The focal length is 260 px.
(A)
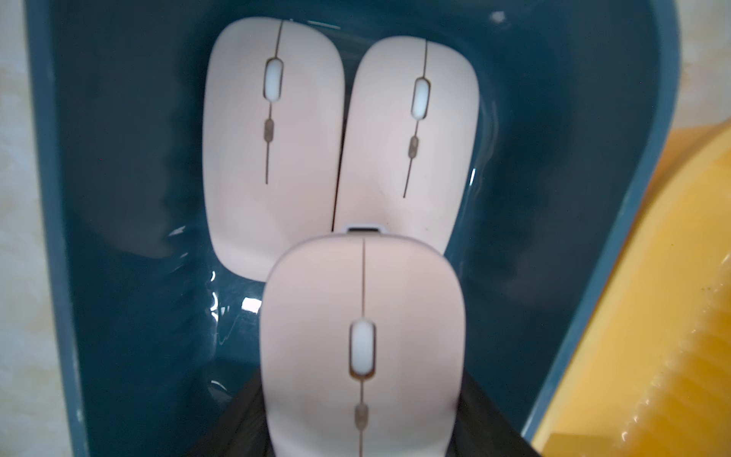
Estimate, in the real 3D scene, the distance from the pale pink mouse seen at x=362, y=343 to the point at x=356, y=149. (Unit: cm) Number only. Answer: 7.2
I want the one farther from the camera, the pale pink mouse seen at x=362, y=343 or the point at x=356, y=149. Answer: point at x=356, y=149
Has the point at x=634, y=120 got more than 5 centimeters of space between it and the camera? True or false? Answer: True
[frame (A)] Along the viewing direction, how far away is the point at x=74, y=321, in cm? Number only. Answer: 7.7
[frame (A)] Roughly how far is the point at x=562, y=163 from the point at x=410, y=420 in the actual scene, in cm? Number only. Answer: 9.5
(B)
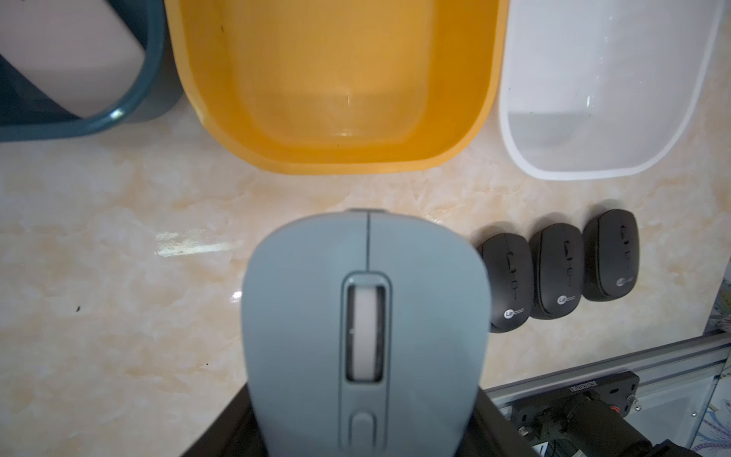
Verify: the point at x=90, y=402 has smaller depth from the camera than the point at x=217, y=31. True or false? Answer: False
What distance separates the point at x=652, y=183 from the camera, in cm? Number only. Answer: 28.4
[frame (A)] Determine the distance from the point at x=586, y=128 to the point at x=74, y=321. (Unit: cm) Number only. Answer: 17.2
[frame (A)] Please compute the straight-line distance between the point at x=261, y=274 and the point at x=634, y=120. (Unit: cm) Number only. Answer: 14.8
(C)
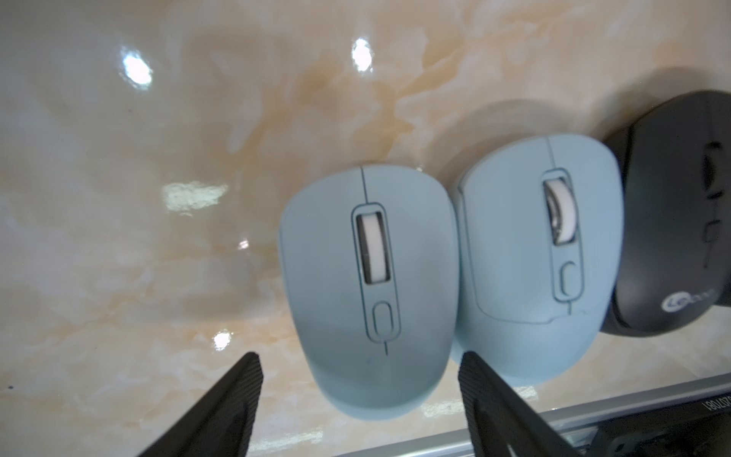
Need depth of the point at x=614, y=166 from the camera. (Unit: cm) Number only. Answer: 8.4
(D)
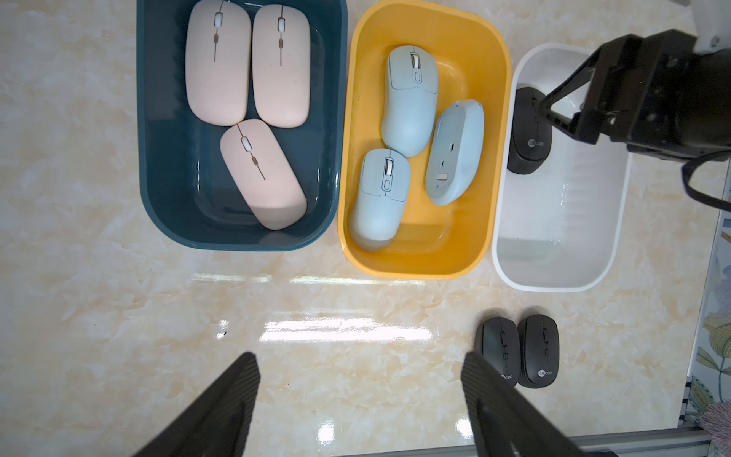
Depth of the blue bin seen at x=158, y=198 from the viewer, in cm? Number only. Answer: 22.2
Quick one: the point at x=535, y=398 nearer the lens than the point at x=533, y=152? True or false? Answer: False
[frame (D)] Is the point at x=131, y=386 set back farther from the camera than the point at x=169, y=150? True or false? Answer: True
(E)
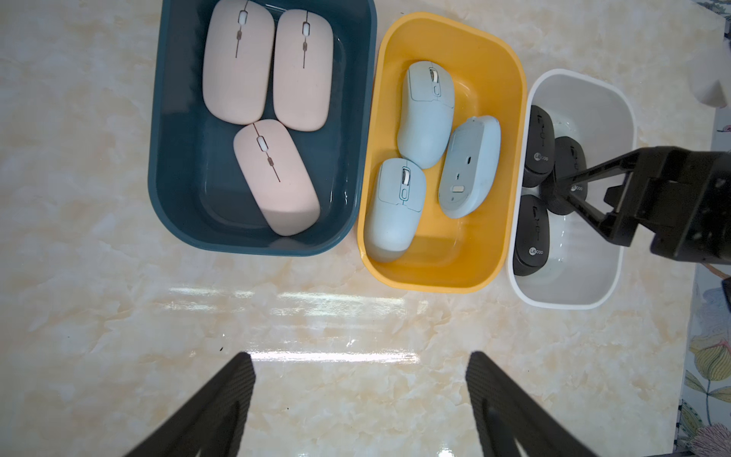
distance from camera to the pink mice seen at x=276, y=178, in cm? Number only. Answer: 24.7
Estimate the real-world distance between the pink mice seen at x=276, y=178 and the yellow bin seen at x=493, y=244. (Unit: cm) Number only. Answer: 23.6
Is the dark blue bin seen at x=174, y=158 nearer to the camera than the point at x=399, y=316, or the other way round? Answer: dark blue bin seen at x=174, y=158
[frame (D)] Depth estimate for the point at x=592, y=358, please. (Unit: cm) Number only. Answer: 39.3
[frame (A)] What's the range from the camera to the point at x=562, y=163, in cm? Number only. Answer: 9.3
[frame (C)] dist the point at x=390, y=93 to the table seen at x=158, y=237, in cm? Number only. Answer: 9.3
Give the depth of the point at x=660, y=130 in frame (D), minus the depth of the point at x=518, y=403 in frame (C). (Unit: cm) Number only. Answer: 10.4
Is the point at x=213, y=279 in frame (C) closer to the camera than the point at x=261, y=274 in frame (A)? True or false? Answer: True
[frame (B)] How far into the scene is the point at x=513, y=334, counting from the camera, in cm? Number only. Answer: 29.0
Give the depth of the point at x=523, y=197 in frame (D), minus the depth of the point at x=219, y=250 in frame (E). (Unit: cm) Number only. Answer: 14.0
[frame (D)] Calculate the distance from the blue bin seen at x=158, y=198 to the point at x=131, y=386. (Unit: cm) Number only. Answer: 21.6
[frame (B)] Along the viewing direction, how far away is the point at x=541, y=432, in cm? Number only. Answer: 32.9
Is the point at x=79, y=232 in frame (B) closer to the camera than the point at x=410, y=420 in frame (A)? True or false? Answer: False
